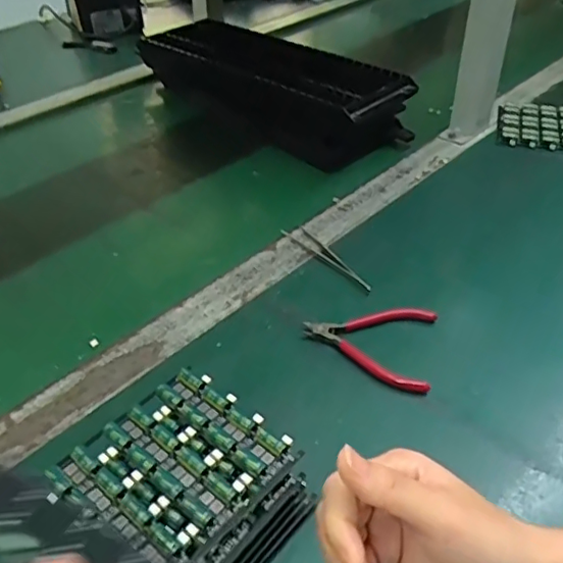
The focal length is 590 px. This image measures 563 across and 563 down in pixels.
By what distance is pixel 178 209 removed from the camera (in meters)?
0.720

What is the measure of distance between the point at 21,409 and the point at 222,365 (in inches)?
6.43

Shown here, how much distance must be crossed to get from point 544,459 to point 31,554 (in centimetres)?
35.1

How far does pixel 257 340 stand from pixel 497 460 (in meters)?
0.214

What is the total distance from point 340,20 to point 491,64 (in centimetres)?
78.2

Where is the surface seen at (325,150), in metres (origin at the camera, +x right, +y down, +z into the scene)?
(0.059, -0.173, 0.779)

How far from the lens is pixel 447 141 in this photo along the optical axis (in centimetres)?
79.9

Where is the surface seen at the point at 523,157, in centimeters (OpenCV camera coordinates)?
(31.7, -16.2, 77.4)

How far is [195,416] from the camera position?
37.7 centimetres

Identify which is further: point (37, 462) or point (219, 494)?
point (37, 462)

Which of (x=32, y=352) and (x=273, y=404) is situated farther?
(x=32, y=352)

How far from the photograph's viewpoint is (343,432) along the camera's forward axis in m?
0.442

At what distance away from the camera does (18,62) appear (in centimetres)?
114.0

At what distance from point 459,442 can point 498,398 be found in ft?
0.214

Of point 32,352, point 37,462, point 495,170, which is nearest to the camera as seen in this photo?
point 37,462

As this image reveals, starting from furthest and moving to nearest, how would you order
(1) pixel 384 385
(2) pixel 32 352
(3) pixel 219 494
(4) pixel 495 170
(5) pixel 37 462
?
(4) pixel 495 170 → (2) pixel 32 352 → (1) pixel 384 385 → (5) pixel 37 462 → (3) pixel 219 494

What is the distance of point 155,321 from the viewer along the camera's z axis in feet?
1.799

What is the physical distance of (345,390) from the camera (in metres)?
0.473

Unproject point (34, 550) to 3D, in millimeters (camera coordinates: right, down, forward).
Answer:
(-94, 102, 225)

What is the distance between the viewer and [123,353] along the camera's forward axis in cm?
51.6

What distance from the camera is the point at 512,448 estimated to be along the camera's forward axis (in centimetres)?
43.4

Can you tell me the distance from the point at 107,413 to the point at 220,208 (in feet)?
1.030
